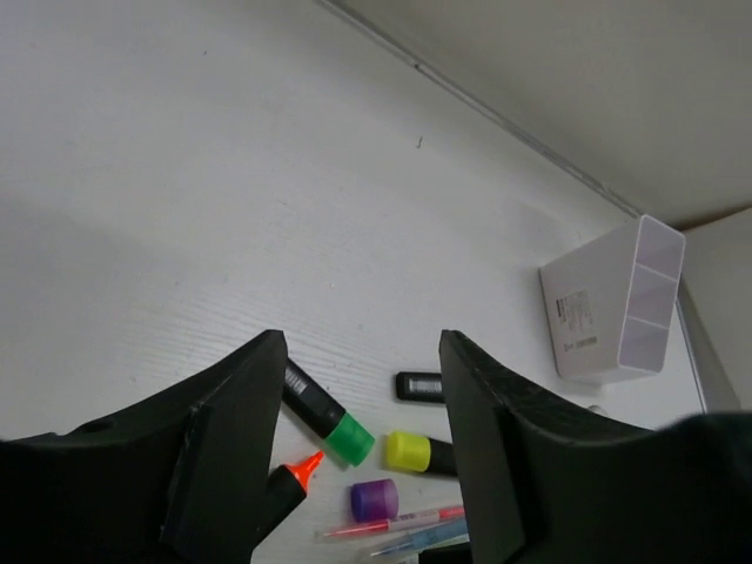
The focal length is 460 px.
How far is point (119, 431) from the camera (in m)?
0.069
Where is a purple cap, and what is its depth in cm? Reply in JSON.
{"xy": [374, 499], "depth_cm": 32.1}
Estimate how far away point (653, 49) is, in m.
0.559
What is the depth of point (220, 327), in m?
0.317
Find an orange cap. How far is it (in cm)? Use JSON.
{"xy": [301, 470], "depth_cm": 30.0}
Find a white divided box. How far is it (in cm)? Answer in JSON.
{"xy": [609, 293], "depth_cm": 47.6}
